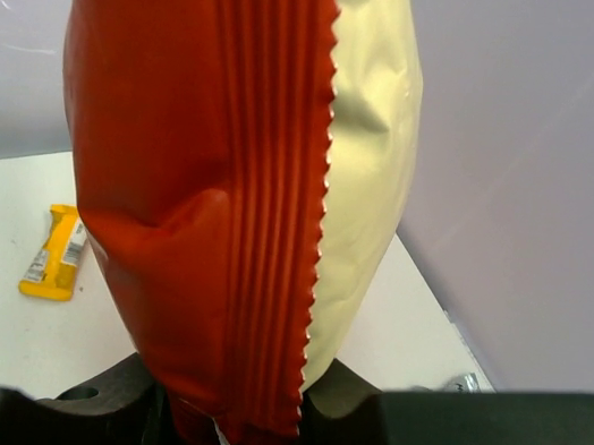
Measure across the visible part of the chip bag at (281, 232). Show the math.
Physical size: about 5.3 cm
Endpoints: (88, 232), (393, 232)
Size in pixels = 393 - 88 = 305 px
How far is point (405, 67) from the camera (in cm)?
6.9
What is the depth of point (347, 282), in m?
0.074
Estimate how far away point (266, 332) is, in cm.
6.8
